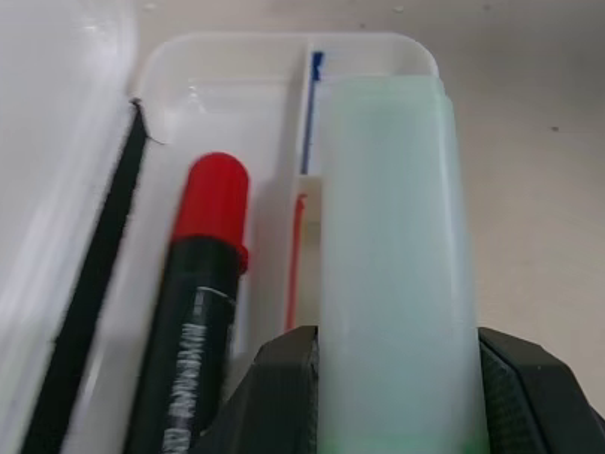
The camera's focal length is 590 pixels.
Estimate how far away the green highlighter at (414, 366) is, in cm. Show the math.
Actual size ~ 2.3 cm
Edges: (320, 366), (480, 366)
Size in the image = 480 - 320 = 160 px
Depth = focal length * actual size / size in the image = 590 * 2.3 / 160 = 8.5 cm
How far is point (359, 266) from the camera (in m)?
0.094
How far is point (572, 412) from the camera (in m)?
0.069
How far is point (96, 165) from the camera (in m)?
0.144
